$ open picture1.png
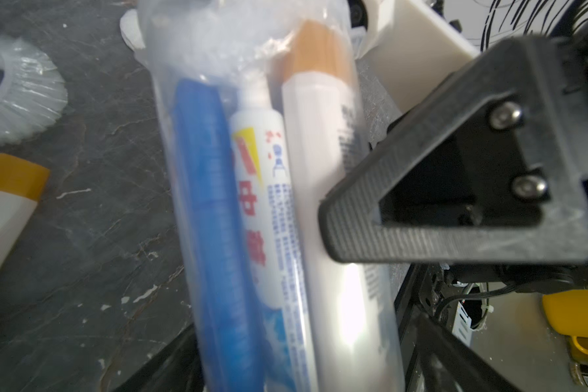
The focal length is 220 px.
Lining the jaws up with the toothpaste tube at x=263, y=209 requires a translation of 1.4 cm to the left and 5.8 cm up.
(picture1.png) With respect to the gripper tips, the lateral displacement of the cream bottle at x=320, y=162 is 0.2 cm to the right.
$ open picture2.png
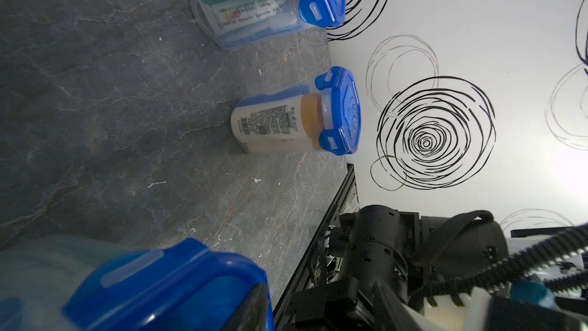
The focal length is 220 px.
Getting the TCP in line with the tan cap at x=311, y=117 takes 0.7 cm to the left and 2.3 cm up.
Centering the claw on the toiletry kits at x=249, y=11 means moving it 6.6 cm to the left and 11.2 cm up.
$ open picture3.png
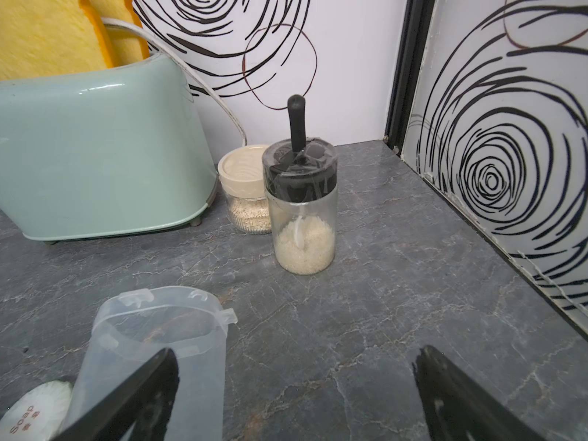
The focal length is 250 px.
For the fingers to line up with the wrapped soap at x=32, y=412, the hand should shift 17.9 cm to the left.
